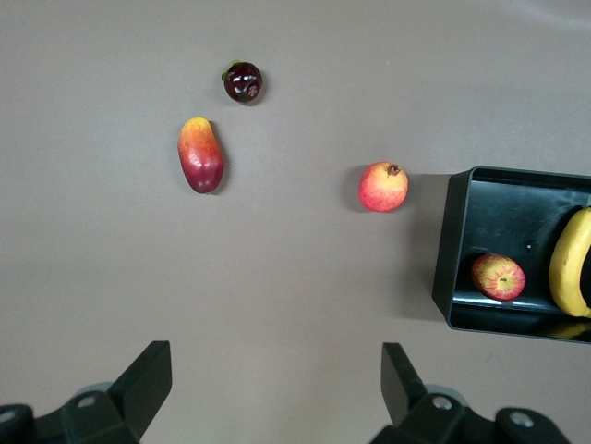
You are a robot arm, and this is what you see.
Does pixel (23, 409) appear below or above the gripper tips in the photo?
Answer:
below
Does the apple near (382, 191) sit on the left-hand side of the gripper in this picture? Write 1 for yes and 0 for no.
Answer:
0
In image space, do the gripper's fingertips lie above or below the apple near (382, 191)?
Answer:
below
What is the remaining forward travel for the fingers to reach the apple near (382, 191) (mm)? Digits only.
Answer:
383
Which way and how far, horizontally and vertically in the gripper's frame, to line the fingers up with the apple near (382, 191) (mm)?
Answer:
136 to the right, 80 up
